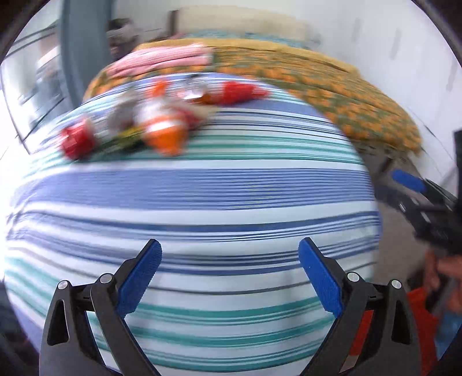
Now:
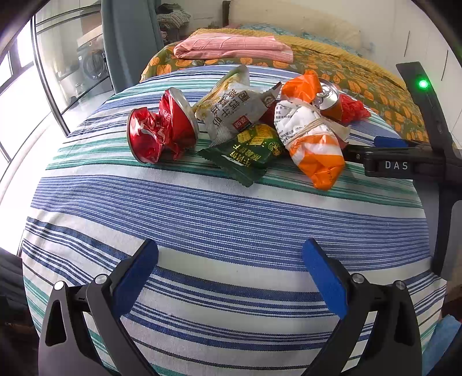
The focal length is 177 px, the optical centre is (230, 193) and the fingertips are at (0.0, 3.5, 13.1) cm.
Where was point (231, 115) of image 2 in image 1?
[117, 121]
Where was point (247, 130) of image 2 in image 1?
[132, 127]
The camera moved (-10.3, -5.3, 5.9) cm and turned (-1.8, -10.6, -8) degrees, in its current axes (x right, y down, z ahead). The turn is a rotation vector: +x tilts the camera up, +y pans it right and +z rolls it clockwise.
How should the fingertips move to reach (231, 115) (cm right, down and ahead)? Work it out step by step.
Match in image 1: (117, 121)
Lens distortion: too large to triangulate
Depth ~ 15.3 cm
Right of the camera ~ 0.1 cm
Down from the camera ~ -7.2 cm
From the fingertips = (right, down, depth) - fingertips = (0.1, -7.2, 15.3) - (0.0, 3.5, 13.1) = (0.1, -10.7, 2.2) cm
Is that point where the fingertips would close? no
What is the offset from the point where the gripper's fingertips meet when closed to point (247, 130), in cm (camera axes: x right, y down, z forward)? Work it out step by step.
Match in image 1: (132, 127)
Lens distortion: too large to triangulate
Depth ~ 16.4 cm
Right of the camera ~ 1.6 cm
Down from the camera ~ -6.2 cm
From the fingertips = (right, down, depth) - fingertips = (1.6, -6.2, 16.4) - (0.0, 3.5, 13.1) = (1.6, -9.7, 3.3) cm
Is that point where the fingertips would close? no
